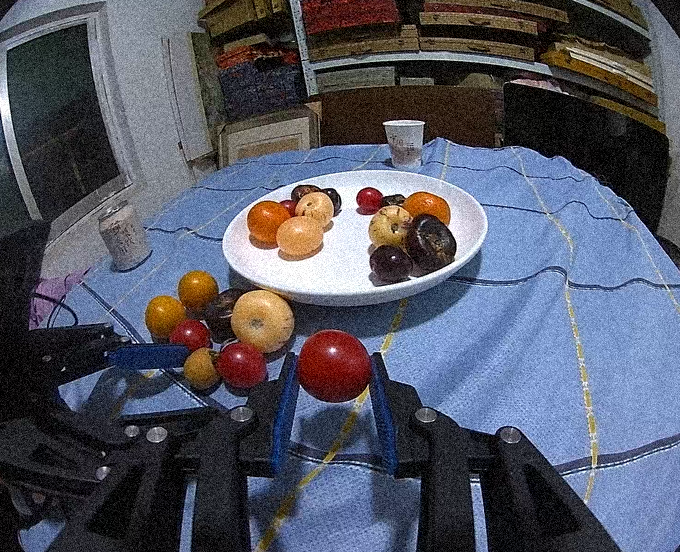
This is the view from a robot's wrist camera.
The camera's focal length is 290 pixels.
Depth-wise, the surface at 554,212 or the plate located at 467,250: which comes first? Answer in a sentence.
Looking at the surface at 554,212 and the plate located at 467,250, what sits nearer the lens is the plate located at 467,250.
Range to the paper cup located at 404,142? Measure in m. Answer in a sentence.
Measured from the camera, the paper cup located at 404,142 is 0.441 m away.
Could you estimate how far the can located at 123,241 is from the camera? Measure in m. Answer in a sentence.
Measured from the camera, the can located at 123,241 is 0.308 m away.
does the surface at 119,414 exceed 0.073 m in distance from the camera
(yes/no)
yes
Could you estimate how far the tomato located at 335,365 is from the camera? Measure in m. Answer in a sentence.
The tomato located at 335,365 appears at a camera distance of 0.102 m.
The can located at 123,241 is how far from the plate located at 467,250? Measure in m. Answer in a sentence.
The real-world distance between the plate located at 467,250 and the can located at 123,241 is approximately 0.409 m.
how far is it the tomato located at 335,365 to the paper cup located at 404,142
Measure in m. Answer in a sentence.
The direct distance between the tomato located at 335,365 and the paper cup located at 404,142 works out to 0.442 m.
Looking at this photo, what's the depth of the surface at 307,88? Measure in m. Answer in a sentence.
Looking through the camera, the surface at 307,88 is about 1.231 m away.
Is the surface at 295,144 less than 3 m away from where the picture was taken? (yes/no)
yes
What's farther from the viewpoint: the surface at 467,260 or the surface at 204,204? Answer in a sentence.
Between the surface at 467,260 and the surface at 204,204, the greater distance from the camera belongs to the surface at 204,204.
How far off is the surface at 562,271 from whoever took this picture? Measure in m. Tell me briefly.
The surface at 562,271 sits 0.190 m from the camera.
